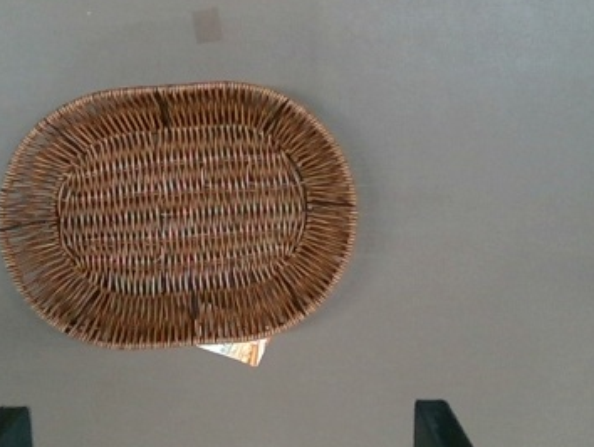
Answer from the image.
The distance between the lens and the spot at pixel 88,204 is 57cm.
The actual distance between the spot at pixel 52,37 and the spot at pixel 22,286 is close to 21cm.
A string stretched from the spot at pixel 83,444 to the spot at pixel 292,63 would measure 40cm.
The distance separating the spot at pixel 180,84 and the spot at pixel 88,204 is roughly 13cm.
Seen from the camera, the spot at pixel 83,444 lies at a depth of 62cm.
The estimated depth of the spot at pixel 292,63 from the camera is 56cm.
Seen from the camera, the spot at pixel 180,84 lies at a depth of 54cm.
